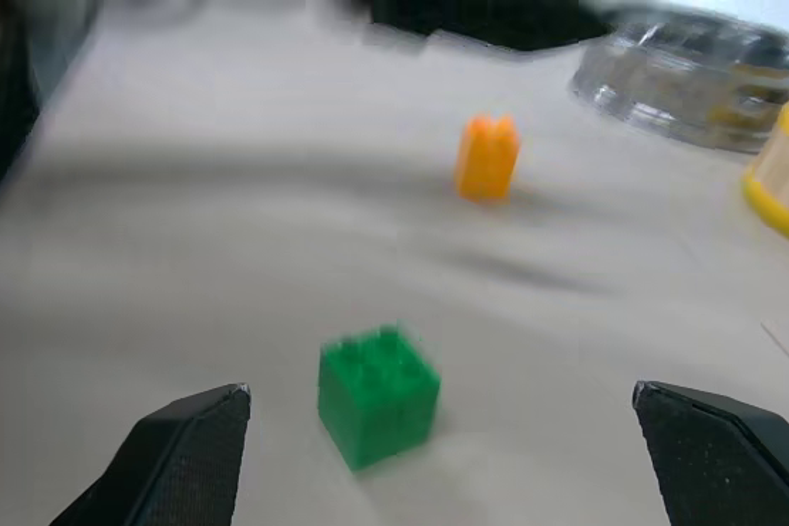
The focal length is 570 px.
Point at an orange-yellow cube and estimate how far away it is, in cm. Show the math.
Location: (488, 154)
Endpoints: (482, 199), (493, 117)
Size in pixels = sqrt((493 - 482)**2 + (199 - 117)**2) = 83 px
True size ~ 4.7 cm
Distance from the camera = focal length * true size / size in pixels = 570 * 4.7 / 83 = 32.3 cm
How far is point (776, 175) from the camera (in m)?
0.377
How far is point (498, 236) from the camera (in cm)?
31.4
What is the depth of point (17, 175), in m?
0.310
